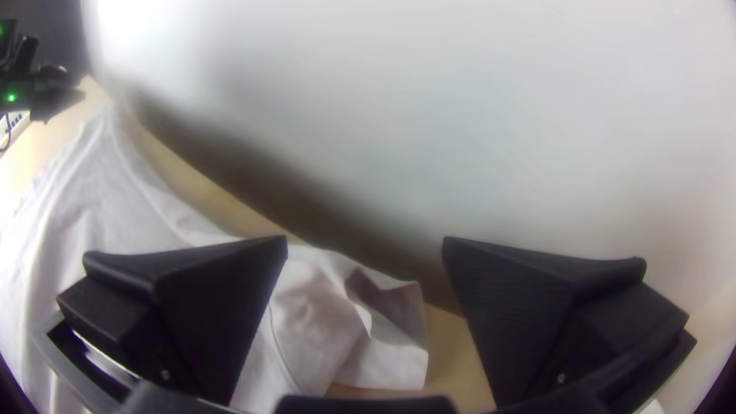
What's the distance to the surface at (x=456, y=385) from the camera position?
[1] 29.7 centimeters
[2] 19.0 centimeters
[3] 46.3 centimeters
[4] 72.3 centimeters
2

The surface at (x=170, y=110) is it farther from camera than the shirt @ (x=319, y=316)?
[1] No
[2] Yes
2

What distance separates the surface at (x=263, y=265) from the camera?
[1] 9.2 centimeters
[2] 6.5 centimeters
1

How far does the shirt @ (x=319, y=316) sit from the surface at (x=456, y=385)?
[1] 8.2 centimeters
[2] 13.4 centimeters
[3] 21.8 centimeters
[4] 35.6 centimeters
2

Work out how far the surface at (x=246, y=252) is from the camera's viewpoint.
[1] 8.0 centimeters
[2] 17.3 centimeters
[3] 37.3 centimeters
1

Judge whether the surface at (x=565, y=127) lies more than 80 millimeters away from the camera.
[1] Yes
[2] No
1

